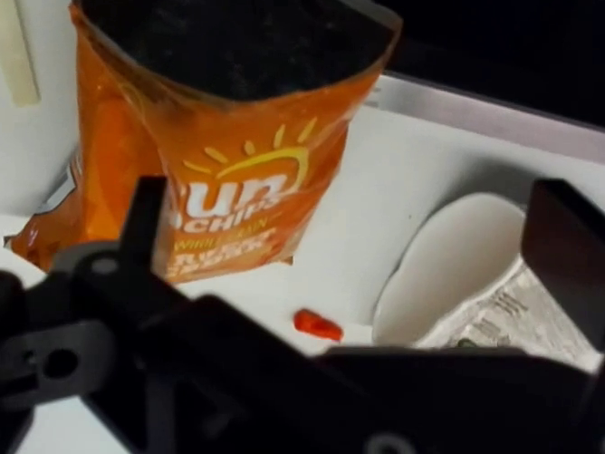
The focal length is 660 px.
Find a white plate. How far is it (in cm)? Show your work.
Location: (463, 250)
Opposite edges: (417, 232), (464, 300)
Apparent size = √((464 - 417)² + (300 - 232)²) = 83 px
Actual size ≈ 4.1 cm
Distance = focal length · actual size / apparent size = 660 · 4.1 / 83 = 32.6 cm
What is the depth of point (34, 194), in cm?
29.7
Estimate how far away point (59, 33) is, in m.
0.263
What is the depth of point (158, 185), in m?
0.149
